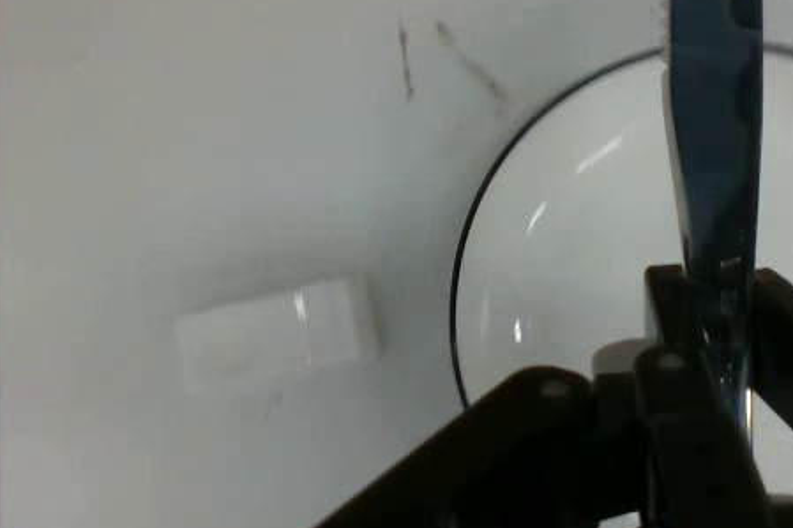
Splitting the picture with one vertical line so the blade and the small white rest block located at column 239, row 346 land on different sides, which side gets the small white rest block located at column 239, row 346: right or left?

left

Looking from the camera, should the label 'the small white rest block located at column 239, row 346 is on the right of the blade' be rejected?

yes

Compared with the small white rest block located at column 239, row 346, does the blade need the focus ring turned more toward minimum focus?

yes

If someone said the blade is nearer the camera than the small white rest block located at column 239, row 346, would they be right or wrong?

right

